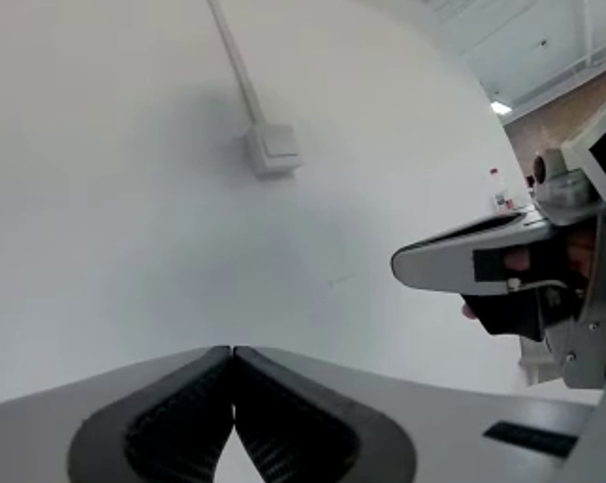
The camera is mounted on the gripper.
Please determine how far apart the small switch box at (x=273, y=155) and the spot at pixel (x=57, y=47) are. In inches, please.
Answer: I'd say 18 in.
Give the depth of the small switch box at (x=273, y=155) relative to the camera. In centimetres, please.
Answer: 47 cm.
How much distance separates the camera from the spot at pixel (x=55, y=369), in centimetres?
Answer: Close to 27 cm.
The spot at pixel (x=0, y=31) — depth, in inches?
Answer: Roughly 10 in from the viewpoint.
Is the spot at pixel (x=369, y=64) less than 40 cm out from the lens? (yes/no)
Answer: no
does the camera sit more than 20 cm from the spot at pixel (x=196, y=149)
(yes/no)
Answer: yes
